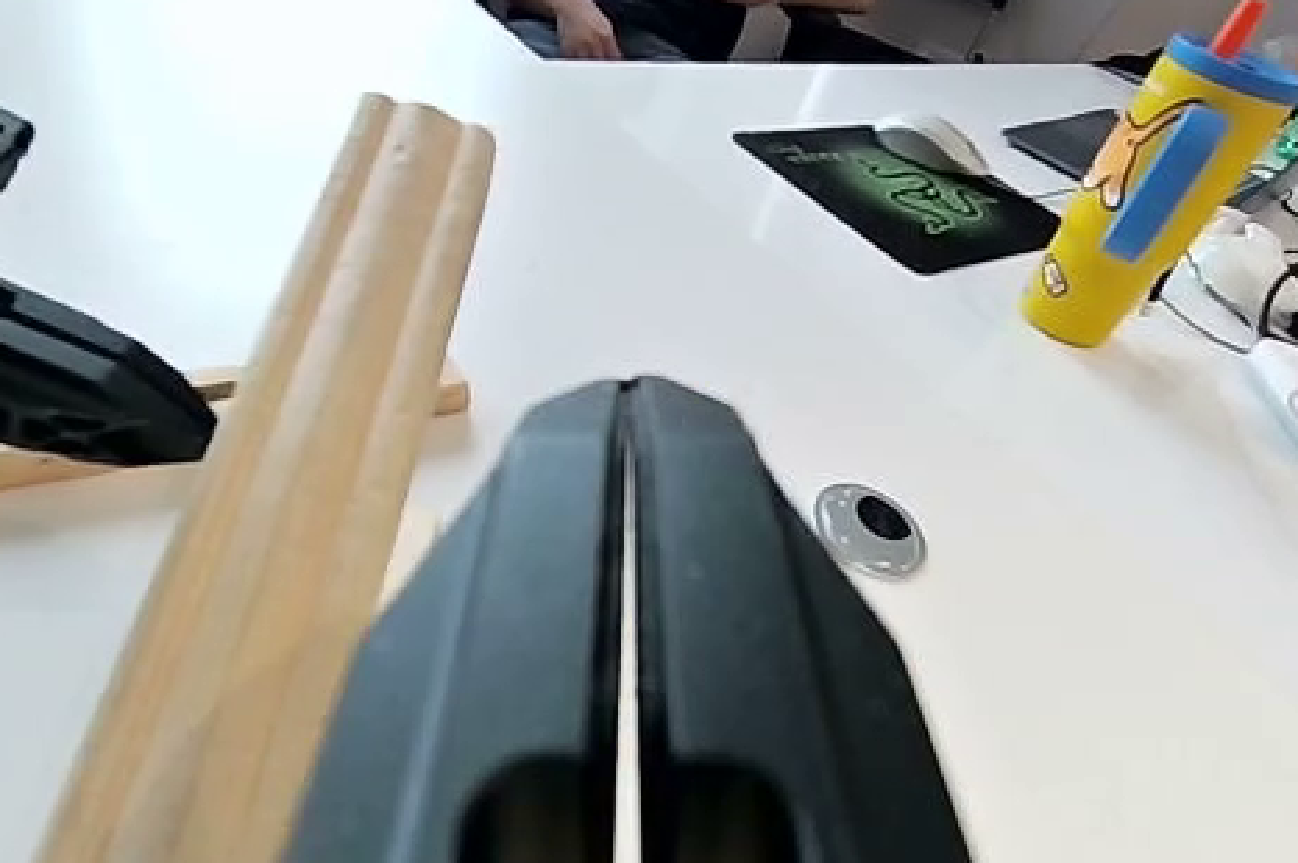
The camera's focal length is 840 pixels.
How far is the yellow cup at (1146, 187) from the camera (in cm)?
52.5
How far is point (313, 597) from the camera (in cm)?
14.2
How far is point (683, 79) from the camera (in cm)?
89.5
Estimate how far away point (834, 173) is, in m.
0.782
